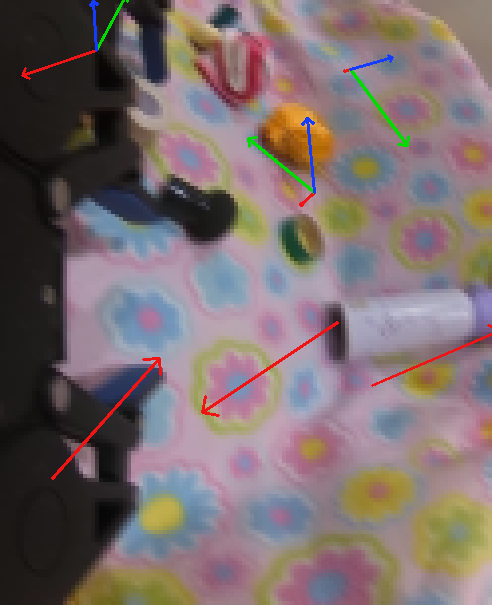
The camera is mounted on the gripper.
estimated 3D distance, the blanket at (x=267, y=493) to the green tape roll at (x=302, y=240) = 242mm
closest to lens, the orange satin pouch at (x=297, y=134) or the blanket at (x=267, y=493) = the blanket
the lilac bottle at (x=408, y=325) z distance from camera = 305mm
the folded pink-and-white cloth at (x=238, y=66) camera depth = 270mm
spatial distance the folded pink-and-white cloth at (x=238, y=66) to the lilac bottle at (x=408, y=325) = 301mm
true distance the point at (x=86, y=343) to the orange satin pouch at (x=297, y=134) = 285mm
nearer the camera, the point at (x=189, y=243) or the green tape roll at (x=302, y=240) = the point at (x=189, y=243)
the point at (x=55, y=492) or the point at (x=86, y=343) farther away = the point at (x=86, y=343)
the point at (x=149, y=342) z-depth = 194mm
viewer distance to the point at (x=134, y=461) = 167mm
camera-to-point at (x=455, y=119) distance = 306mm
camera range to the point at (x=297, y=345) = 295mm
